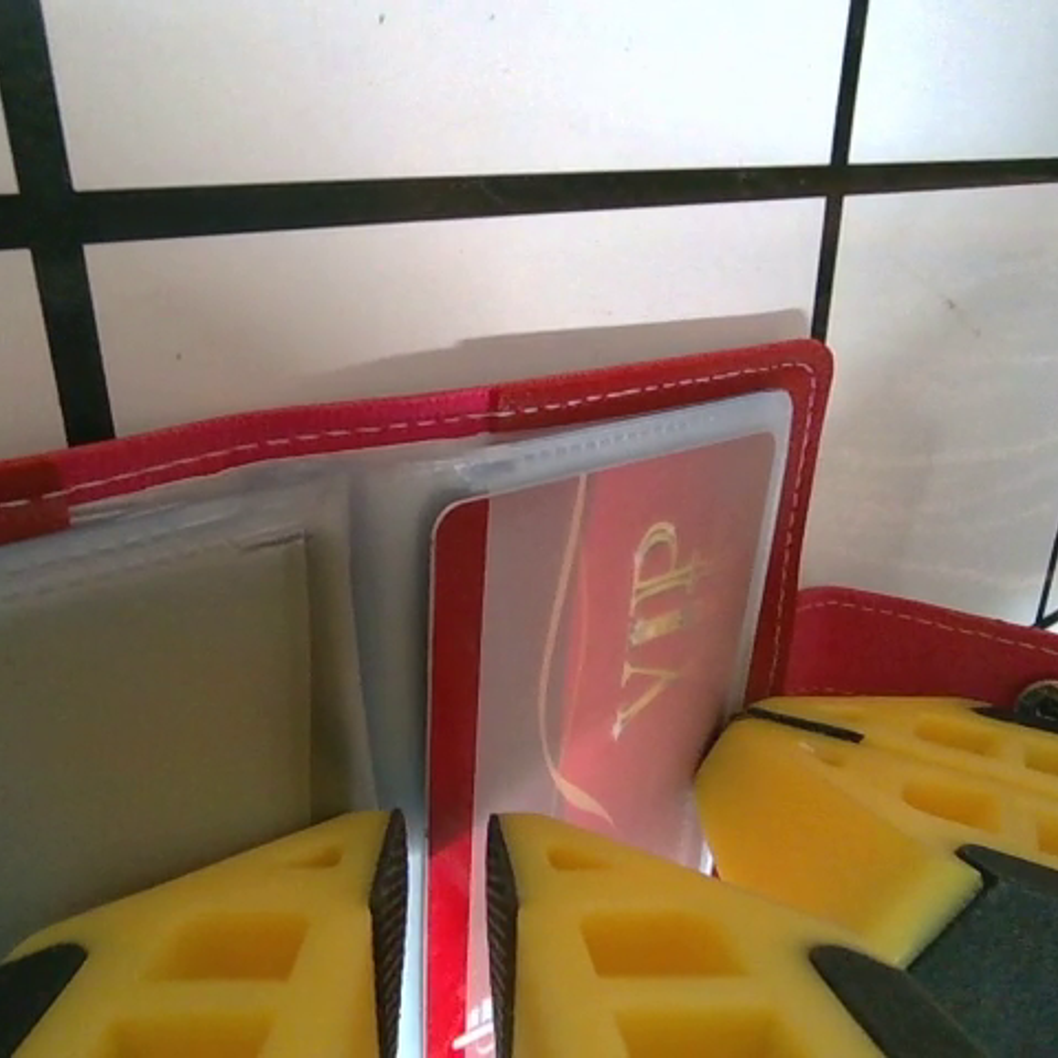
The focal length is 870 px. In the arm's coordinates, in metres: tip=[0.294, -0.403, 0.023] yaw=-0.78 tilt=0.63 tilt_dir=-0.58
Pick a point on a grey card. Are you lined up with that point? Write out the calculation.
Grey card: pixel (18, 748)
Spot straight below the gripper: (428, 836)
Offset right in the image: about -0.038 m
Offset up in the image: about 0.024 m
Image right, in the arm's axes = (cos(yaw), sin(yaw)) = (cos(-0.78), sin(-0.78)) = (0.711, -0.703)
Image up, in the arm's axes = (-sin(yaw), cos(yaw)) = (0.703, 0.711)
Move = offset right * image right + offset up * image up = -0.038 * (0.711, -0.703) + 0.024 * (0.703, 0.711) = (-0.010, 0.044) m
Target = tip + move = (0.294, -0.403) + (-0.010, 0.044) = (0.284, -0.359) m
Distance to move = sqrt((-0.010)^2 + 0.044^2) = 0.045 m
Lined up (within 0.02 m)? 0.045 >= 0.02, so no
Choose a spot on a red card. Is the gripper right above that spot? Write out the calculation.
Red card: pixel (613, 618)
Spot straight below the gripper: (428, 836)
Offset right in the image: about 0.026 m
Offset up in the image: about 0.020 m
Image right, in the arm's axes = (cos(yaw), sin(yaw)) = (cos(-0.78), sin(-0.78)) = (0.711, -0.703)
Image up, in the arm's axes = (-sin(yaw), cos(yaw)) = (0.703, 0.711)
Move = offset right * image right + offset up * image up = 0.026 * (0.711, -0.703) + 0.020 * (0.703, 0.711) = (0.033, -0.004) m
Target = tip + move = (0.294, -0.403) + (0.033, -0.004) = (0.327, -0.407) m
Distance to move = sqrt(0.033^2 + (-0.004)^2) = 0.033 m
Lined up (within 0.02 m)? 0.033 >= 0.02, so no
